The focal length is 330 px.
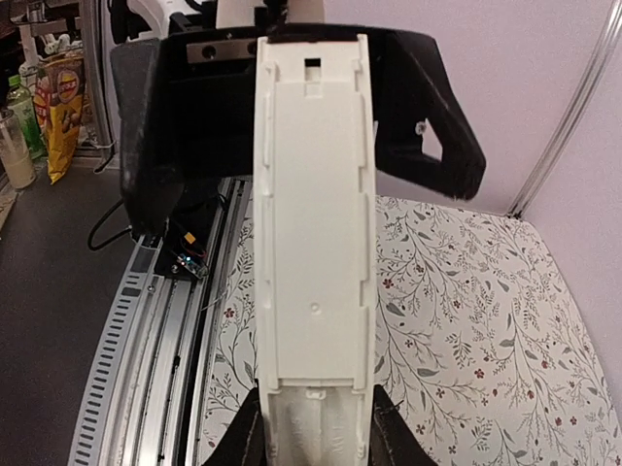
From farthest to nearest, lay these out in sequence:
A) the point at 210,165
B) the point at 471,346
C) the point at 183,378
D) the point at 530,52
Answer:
the point at 530,52 → the point at 471,346 → the point at 183,378 → the point at 210,165

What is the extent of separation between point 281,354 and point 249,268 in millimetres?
432

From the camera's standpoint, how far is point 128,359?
0.355 meters

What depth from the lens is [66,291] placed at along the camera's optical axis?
39.8 cm

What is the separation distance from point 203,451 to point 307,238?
13.87 inches

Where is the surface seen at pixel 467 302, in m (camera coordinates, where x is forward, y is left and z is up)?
(0.518, -0.267, -0.123)

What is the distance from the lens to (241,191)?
626mm

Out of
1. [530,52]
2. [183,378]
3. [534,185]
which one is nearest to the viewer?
[183,378]

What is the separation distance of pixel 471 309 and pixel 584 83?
58.0 centimetres

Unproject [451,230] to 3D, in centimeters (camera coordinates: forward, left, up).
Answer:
(64.9, -28.9, 0.1)

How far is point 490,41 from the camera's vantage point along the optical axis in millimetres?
502

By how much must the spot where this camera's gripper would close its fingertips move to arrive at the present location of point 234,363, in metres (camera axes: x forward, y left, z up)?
(0.293, 0.099, -0.114)

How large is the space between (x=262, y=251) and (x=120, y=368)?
1.280ft

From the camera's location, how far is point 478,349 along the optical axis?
0.452 meters

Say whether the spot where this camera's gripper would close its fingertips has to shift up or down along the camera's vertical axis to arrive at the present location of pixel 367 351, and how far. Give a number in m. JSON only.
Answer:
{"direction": "up", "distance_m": 0.023}

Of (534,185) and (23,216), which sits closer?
(23,216)

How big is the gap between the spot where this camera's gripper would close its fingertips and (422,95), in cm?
11.2

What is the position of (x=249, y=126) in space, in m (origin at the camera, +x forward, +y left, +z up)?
(0.141, 0.028, 0.046)

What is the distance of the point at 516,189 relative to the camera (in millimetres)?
754

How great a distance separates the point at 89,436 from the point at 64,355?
4.61 inches

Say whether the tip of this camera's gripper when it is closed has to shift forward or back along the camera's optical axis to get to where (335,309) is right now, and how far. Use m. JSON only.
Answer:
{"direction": "back", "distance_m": 0.017}

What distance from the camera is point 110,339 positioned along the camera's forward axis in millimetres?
368

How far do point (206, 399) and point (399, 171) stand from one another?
34.7cm

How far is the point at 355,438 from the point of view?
7.9 cm

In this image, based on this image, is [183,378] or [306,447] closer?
[306,447]

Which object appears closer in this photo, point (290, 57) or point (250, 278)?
point (290, 57)

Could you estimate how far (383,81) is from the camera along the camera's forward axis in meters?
0.139
